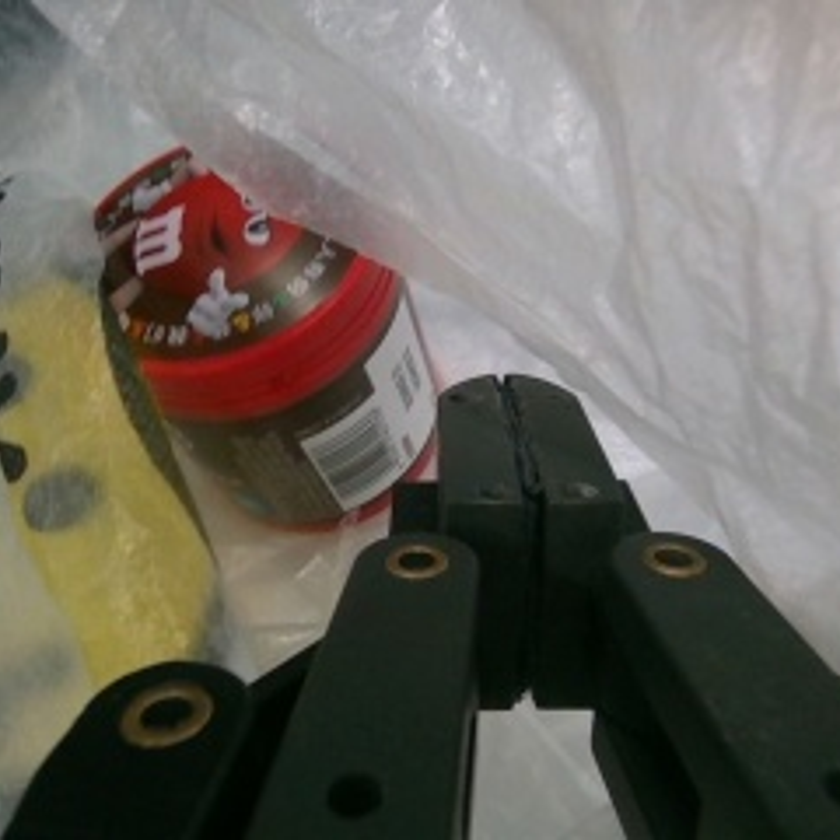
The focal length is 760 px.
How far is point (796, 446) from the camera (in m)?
0.188
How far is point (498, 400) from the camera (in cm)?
11.0
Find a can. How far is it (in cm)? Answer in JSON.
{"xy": [264, 316], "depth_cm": 13.3}
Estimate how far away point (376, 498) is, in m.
0.185
